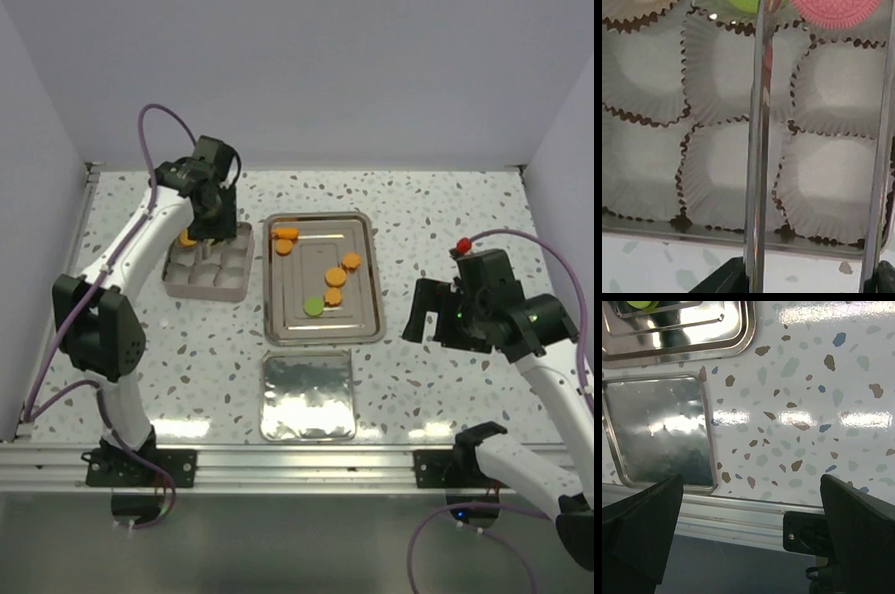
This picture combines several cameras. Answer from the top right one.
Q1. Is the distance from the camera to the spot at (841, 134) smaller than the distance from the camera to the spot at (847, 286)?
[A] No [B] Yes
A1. B

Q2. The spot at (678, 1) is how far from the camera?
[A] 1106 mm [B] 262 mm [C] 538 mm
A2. B

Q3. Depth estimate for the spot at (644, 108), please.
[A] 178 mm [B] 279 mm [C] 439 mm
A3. B

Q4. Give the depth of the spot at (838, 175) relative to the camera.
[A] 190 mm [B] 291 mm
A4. B

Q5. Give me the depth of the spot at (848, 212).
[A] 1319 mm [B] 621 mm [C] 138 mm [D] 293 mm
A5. D

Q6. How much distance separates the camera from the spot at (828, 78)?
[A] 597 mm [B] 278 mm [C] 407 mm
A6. B

